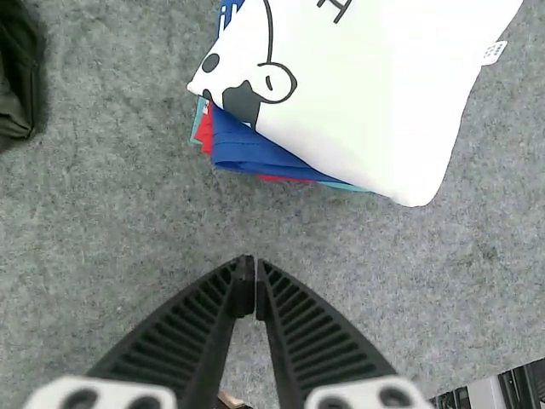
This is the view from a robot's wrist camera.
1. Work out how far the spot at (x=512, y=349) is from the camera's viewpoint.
320 mm
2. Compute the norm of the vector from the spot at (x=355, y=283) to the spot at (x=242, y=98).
165 mm
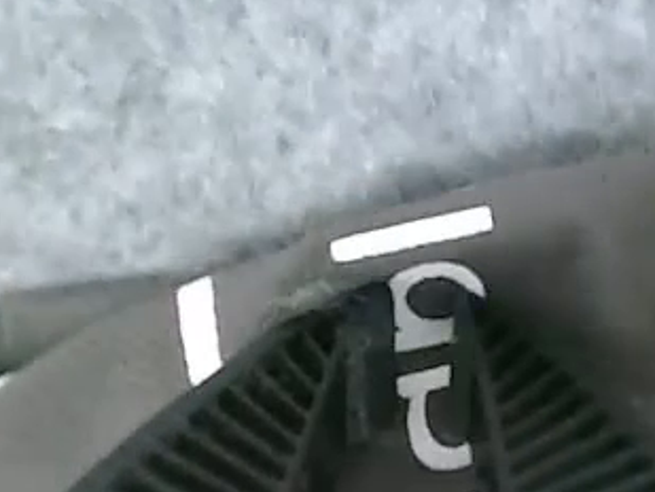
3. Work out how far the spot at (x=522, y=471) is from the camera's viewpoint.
96 mm
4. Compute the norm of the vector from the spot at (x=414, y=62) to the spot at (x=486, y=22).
11 mm
